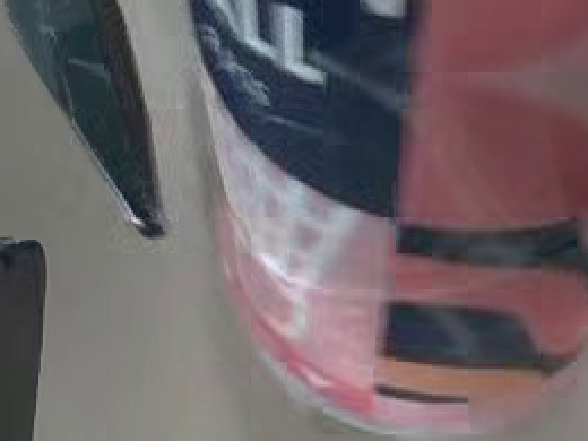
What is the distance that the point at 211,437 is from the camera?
5.68 inches

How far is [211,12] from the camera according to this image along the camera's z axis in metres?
0.087

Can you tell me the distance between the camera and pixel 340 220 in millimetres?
96

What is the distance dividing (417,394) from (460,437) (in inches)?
0.87

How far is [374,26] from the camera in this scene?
7.5cm

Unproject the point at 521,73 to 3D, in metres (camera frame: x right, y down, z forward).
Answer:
(0.020, -0.013, 0.076)

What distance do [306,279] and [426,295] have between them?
1.5 cm

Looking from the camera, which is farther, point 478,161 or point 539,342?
point 539,342

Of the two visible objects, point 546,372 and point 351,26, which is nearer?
point 351,26

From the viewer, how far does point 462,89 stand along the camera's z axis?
78 mm

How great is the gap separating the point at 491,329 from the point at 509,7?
0.049 m

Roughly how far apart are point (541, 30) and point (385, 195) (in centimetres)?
2.5

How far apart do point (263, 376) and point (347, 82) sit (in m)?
0.079

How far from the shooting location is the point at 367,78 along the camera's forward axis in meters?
0.079

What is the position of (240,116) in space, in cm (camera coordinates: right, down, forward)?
(-0.6, -1.1, 9.4)

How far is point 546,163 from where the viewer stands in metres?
0.086

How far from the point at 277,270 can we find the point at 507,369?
34 millimetres

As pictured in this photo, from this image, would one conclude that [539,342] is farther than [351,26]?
Yes

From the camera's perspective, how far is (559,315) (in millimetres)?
109

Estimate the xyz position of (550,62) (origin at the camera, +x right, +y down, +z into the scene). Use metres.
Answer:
(0.022, -0.014, 0.076)

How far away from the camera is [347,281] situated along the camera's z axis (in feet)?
0.344
